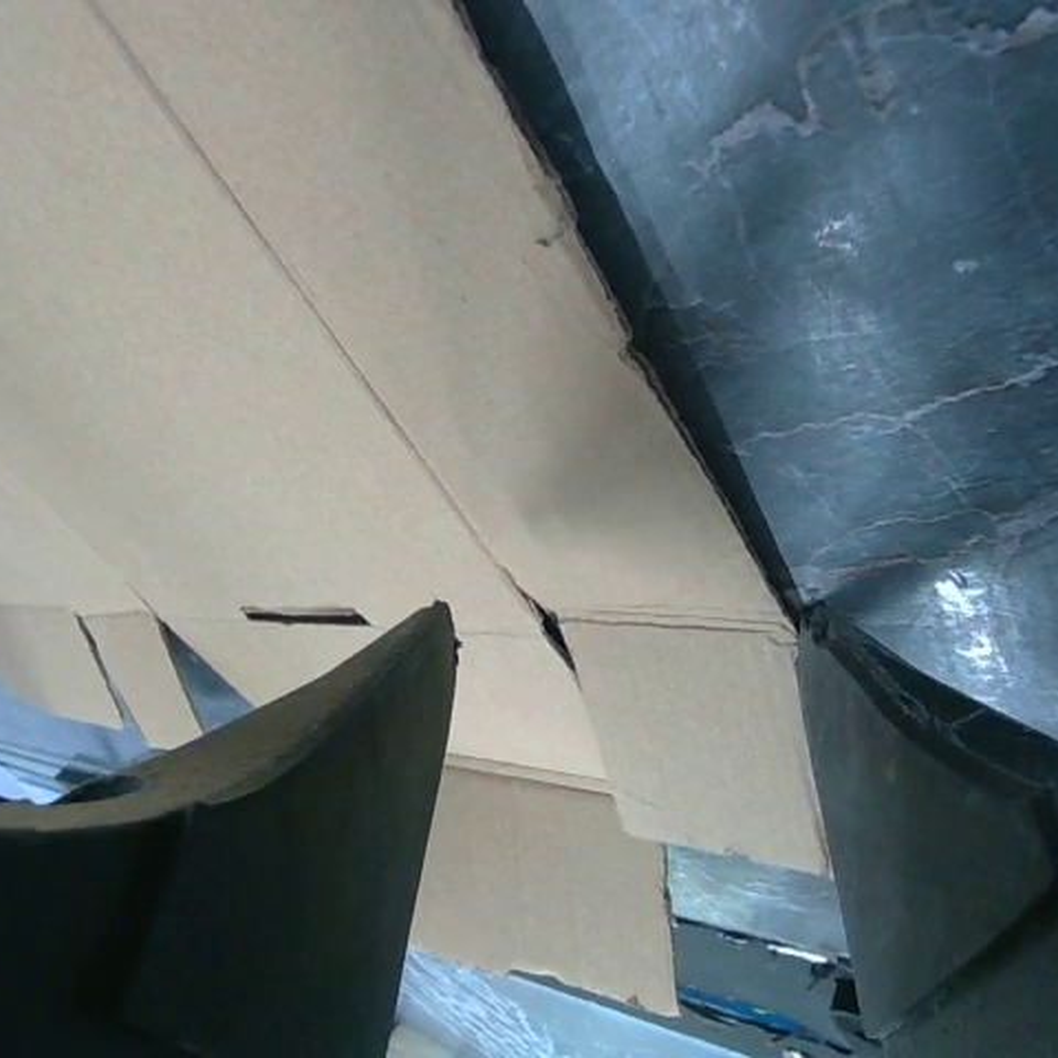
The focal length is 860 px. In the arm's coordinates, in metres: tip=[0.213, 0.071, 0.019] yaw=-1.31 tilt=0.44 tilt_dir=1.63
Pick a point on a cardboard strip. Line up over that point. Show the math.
Cardboard strip: pixel (34, 649)
Going straight down, the gripper lands at: (651, 582)
Offset right in the image ≈ -0.295 m
Offset up in the image ≈ -0.190 m
Image right, in the arm's axes = (cos(yaw), sin(yaw)) = (cos(-1.31), sin(-1.31)) = (0.258, -0.966)
Image up, in the arm's axes = (-sin(yaw), cos(yaw)) = (0.966, 0.258)
Move = offset right · image right + offset up · image up = -0.295 · (0.258, -0.966) + (-0.190) · (0.966, 0.258) = (-0.260, 0.236) m
Goal = tip + move = (0.213, 0.071) + (-0.260, 0.236) = (-0.047, 0.307) m
Distance to move = √((-0.260)² + 0.236²) = 0.351 m
Lined up before moving (within 0.02 m)? 0.351 ≥ 0.02, so no
